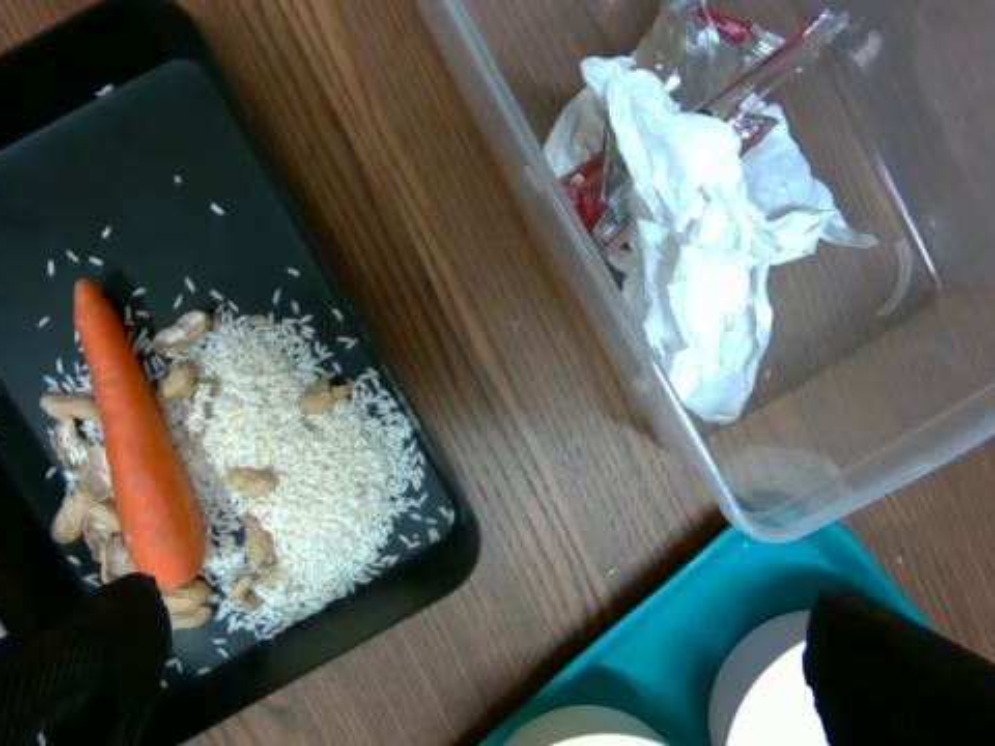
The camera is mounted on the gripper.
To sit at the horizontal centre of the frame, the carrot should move right.
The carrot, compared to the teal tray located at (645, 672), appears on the left side in the image.
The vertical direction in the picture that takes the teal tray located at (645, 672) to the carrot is up.
